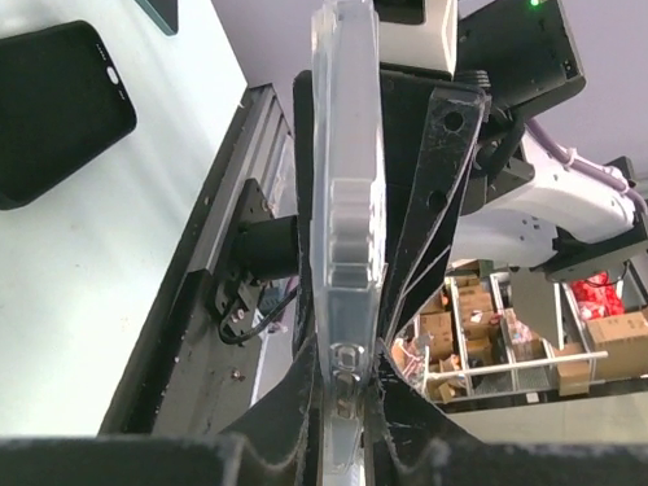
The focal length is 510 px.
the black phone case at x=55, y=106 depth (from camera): 304 millimeters
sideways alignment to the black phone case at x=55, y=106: Left 177 millimeters
